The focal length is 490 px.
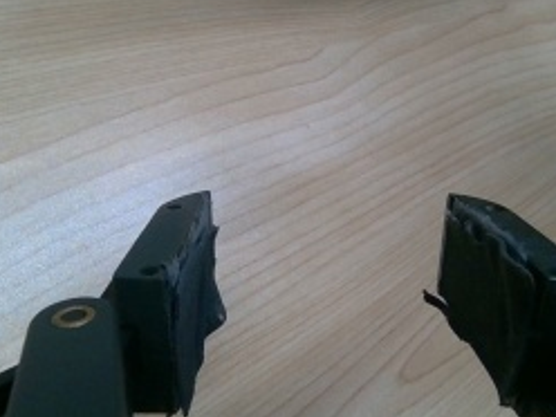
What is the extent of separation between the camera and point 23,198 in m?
0.138

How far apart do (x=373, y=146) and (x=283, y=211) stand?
0.057 m

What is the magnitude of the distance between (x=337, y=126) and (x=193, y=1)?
0.075 metres

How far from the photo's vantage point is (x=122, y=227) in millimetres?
147

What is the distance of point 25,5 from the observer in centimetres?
16.0

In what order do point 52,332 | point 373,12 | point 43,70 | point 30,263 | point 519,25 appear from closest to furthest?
point 52,332 → point 30,263 → point 43,70 → point 373,12 → point 519,25

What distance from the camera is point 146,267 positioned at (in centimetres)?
7.4

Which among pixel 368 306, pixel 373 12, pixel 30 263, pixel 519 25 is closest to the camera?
pixel 30 263

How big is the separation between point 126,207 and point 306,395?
8.2 centimetres

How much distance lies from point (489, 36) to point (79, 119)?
233mm

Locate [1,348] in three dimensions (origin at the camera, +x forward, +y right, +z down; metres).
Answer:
(0.122, -0.070, 0.036)

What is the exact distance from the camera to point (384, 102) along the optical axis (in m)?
0.219

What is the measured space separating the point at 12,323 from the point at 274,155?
0.101 m

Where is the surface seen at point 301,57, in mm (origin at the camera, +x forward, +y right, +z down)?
(207, 10, -64)

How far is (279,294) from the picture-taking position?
16.2 centimetres

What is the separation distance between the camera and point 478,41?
27.1cm

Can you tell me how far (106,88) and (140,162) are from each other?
2.8 cm

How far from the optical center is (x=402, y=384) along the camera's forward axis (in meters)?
0.171

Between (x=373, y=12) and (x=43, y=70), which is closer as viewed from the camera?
(x=43, y=70)

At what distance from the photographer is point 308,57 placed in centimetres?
20.8

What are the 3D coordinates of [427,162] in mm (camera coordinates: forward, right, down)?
(218, 67, -20)

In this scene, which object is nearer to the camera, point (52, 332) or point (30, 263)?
point (52, 332)

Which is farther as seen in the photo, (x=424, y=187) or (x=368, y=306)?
(x=424, y=187)
